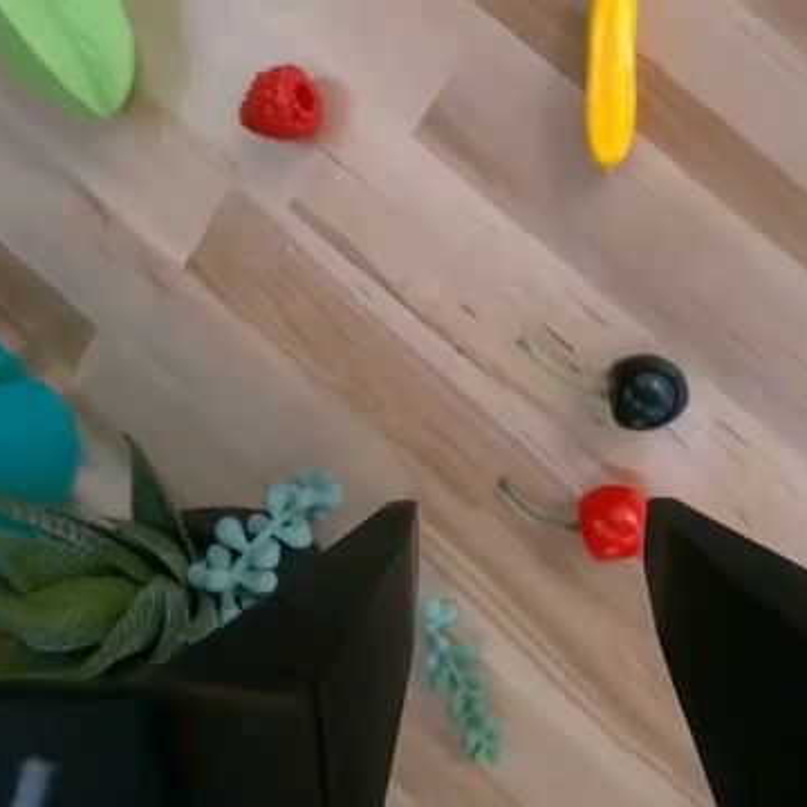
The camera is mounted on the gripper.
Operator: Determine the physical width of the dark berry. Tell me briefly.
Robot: About 1.0 inches across.
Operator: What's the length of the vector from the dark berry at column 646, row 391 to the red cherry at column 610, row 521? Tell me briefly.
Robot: They're about 1.8 inches apart.
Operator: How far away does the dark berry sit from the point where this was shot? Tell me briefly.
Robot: Estimated at 8.6 inches.
